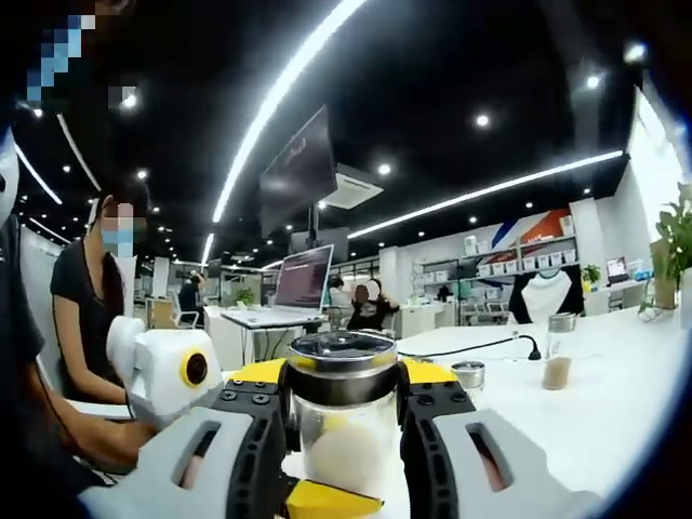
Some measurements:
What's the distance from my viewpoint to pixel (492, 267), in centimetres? It's about 426.1 centimetres away.
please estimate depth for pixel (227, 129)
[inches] 87.8 inches or so.
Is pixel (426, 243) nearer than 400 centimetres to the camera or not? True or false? False
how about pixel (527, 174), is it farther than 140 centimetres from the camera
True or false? True
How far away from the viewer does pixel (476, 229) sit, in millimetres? Depth: 4938 millimetres.
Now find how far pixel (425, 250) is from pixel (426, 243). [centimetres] Straight line: 17.5 centimetres.
